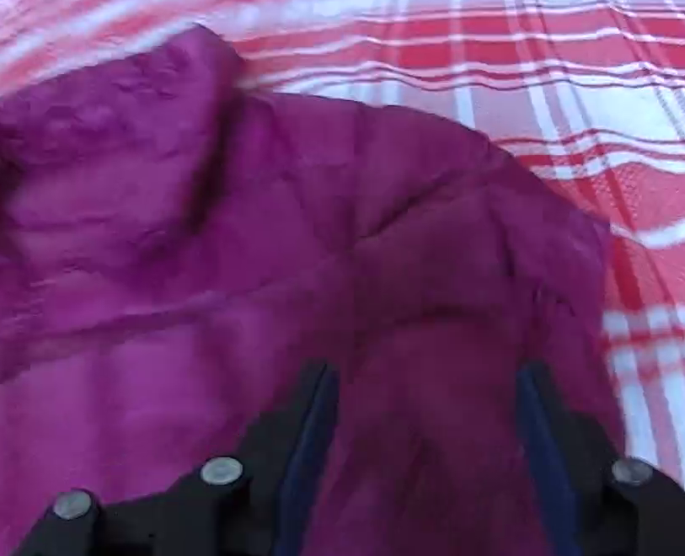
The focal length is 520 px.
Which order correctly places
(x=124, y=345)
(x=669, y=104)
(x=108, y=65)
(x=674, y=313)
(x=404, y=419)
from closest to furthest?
(x=404, y=419), (x=674, y=313), (x=124, y=345), (x=669, y=104), (x=108, y=65)

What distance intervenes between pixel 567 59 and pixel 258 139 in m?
0.174

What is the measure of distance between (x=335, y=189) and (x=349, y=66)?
0.132 m

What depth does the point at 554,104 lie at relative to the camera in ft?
0.738

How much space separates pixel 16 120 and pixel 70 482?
0.792ft

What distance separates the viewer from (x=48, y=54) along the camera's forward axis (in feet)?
1.581

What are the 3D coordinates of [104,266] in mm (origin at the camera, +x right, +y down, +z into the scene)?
(-99, -3, 196)

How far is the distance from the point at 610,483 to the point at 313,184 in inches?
6.13

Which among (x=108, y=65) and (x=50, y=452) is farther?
(x=108, y=65)

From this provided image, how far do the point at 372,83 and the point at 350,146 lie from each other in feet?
0.274

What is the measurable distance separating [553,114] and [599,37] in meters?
0.092

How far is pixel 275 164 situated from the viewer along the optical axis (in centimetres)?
20.6

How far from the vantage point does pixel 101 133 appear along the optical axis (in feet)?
0.905

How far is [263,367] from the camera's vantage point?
0.145 metres

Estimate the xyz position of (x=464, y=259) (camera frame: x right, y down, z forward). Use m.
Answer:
(0.037, -0.006, 0.154)

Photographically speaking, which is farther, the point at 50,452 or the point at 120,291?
the point at 120,291

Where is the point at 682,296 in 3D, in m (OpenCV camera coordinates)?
(0.114, 0.008, 0.147)

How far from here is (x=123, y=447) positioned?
14.5cm

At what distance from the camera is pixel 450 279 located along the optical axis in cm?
15.2

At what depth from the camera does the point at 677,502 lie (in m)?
0.059

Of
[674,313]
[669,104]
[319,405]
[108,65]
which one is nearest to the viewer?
[319,405]

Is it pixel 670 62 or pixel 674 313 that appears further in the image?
pixel 670 62

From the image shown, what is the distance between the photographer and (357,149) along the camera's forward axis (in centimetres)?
20.2
